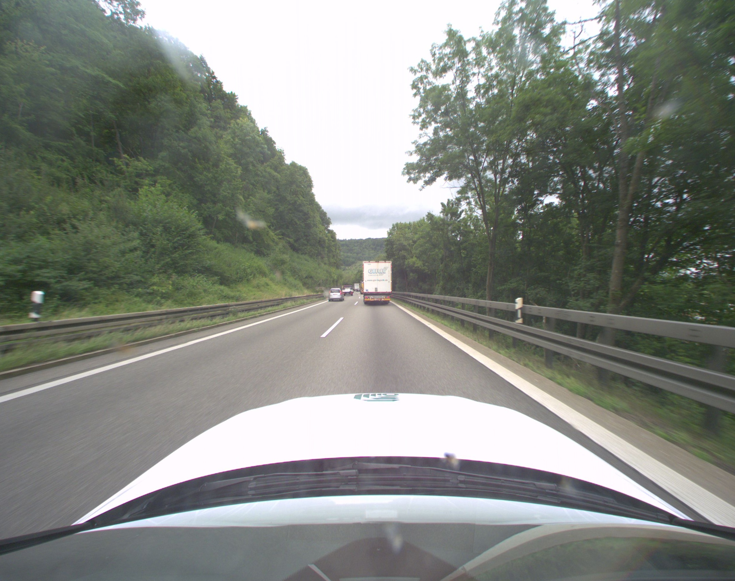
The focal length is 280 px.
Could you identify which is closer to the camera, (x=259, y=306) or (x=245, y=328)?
(x=245, y=328)

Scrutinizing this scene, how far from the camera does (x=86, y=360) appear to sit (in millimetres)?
5972

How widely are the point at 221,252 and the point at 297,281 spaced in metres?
13.8

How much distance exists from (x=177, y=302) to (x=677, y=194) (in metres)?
20.9

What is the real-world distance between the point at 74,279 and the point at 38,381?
766cm

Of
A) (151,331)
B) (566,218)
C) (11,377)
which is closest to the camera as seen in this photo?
(11,377)

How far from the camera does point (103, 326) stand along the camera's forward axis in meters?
7.60

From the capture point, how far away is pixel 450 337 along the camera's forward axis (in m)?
8.31

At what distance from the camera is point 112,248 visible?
11478 millimetres

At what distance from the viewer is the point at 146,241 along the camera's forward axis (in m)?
15.1

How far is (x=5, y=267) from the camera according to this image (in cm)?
798

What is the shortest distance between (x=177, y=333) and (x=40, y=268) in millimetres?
5206

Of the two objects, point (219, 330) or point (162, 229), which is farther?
point (162, 229)

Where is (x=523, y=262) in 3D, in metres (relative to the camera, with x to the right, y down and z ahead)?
(10.21, -1.78, 18.68)

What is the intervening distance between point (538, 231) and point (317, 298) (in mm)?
24698

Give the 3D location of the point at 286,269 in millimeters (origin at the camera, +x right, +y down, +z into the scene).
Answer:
(-12149, -2750, 38893)

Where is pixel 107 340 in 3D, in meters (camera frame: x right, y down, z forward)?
(-6.70, 1.30, 6.94)

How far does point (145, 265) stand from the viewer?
1453 cm

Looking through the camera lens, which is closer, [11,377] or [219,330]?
[11,377]

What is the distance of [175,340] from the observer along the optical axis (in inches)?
321

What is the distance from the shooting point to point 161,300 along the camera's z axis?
13.2 metres

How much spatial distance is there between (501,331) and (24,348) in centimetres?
1010

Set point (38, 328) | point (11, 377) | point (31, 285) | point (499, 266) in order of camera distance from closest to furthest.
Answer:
point (11, 377) < point (38, 328) < point (31, 285) < point (499, 266)
